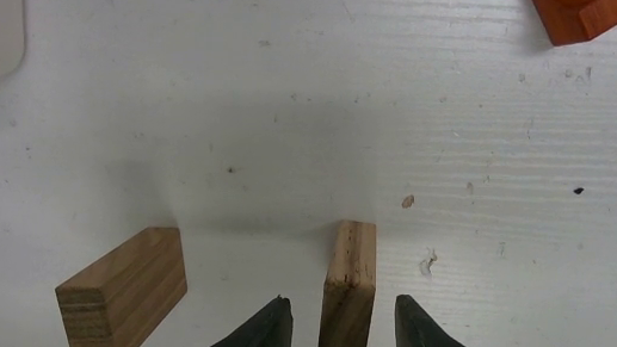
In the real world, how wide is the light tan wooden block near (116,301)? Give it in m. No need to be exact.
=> 0.03 meters
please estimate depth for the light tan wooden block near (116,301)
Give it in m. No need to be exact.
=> 0.15 meters
